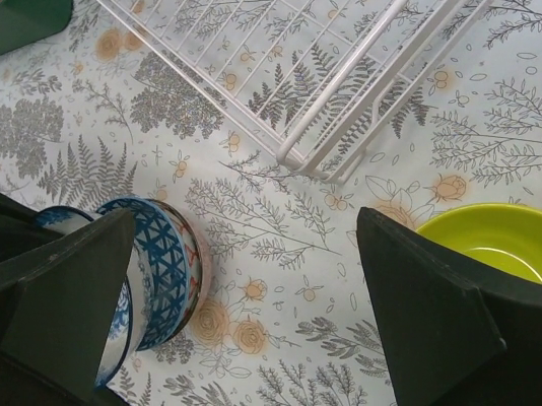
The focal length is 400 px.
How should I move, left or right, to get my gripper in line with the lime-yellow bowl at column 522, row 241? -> right
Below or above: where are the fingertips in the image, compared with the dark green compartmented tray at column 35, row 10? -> below
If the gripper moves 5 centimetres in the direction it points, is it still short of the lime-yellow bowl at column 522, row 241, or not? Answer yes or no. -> no
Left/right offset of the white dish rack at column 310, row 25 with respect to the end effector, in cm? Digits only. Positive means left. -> -5.5
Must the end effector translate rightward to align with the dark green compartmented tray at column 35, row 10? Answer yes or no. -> no
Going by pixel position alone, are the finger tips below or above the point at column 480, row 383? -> above
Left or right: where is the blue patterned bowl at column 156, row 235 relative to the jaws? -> left
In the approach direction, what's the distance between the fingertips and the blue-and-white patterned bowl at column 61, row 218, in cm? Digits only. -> 6.5
